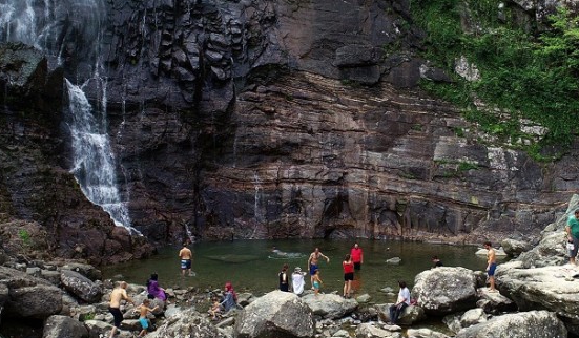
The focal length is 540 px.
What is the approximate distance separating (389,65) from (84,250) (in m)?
20.8

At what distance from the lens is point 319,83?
33.7 meters

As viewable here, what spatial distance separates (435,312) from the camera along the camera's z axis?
48.1ft

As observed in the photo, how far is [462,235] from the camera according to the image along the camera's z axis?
96.0 feet

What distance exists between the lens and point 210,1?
35705mm

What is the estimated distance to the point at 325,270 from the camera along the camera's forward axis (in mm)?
22004

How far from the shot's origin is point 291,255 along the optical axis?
26.1 meters

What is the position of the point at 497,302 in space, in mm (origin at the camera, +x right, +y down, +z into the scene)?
(5357, 3449, 13753)

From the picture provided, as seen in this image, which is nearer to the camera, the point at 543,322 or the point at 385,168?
the point at 543,322

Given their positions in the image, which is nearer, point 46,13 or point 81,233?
point 81,233

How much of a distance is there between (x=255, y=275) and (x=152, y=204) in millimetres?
12831

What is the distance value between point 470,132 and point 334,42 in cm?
1038

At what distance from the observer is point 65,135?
2996 cm

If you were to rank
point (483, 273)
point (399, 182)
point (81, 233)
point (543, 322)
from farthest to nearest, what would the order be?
point (399, 182), point (81, 233), point (483, 273), point (543, 322)

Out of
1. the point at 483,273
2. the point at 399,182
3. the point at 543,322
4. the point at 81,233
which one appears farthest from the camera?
the point at 399,182

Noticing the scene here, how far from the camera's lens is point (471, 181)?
98.0ft

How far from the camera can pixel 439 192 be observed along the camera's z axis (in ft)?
99.1

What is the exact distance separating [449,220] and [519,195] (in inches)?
156

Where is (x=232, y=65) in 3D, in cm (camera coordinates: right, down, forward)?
(-358, -657, 3455)

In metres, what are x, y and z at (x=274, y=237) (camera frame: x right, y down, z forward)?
(-0.86, 4.10, 32.45)

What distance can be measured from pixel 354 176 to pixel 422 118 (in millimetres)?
5500

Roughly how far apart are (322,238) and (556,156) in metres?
13.9

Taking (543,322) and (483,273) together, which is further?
(483,273)
